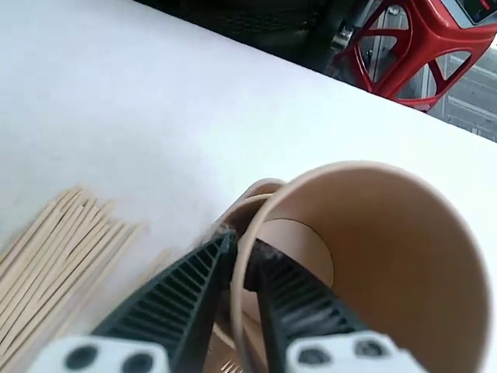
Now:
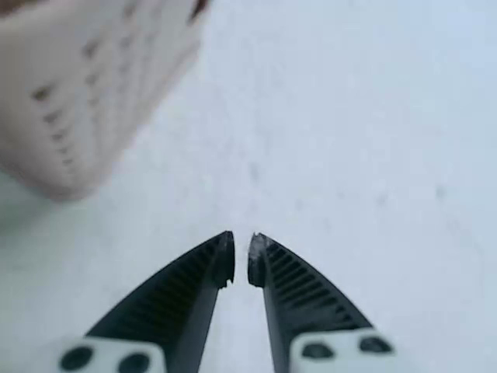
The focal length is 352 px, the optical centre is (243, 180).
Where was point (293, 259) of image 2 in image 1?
on the gripper
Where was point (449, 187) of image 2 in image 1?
out of view
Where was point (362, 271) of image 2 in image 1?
out of view
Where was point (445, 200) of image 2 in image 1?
out of view
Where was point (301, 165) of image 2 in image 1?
out of view
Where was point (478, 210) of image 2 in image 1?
out of view
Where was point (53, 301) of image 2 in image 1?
out of view
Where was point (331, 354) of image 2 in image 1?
on the gripper
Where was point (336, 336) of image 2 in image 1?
on the gripper
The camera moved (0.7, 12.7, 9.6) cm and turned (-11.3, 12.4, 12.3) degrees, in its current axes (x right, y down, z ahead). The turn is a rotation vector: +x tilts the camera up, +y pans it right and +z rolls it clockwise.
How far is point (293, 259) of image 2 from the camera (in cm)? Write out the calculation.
Same point in image 1: it moves with the camera, so can't triangulate
Depth: about 11.5 cm
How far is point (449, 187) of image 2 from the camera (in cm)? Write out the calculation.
Same point in image 1: out of view, so can't triangulate
Depth: about 29.3 cm
